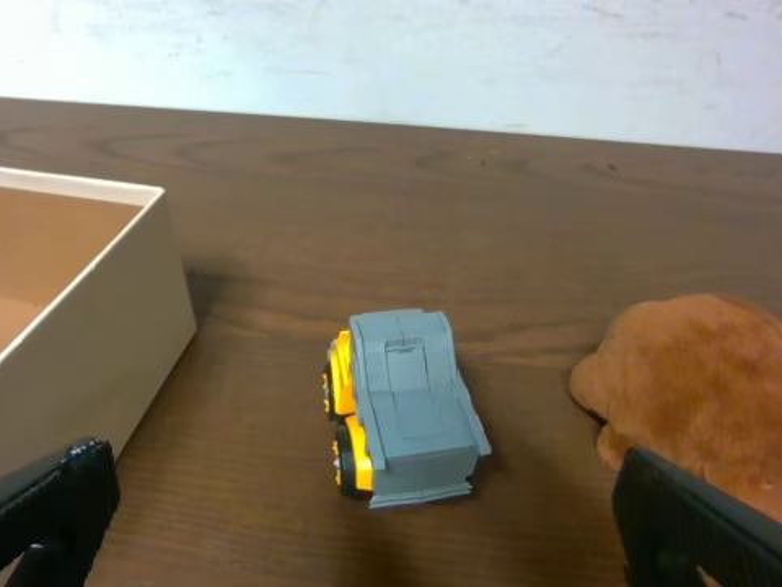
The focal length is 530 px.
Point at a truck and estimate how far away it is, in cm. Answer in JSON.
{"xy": [412, 442], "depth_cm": 20.7}
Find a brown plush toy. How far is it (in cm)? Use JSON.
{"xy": [701, 382], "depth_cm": 22.5}
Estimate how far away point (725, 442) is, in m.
0.215
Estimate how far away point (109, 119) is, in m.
0.585
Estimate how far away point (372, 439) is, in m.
0.209
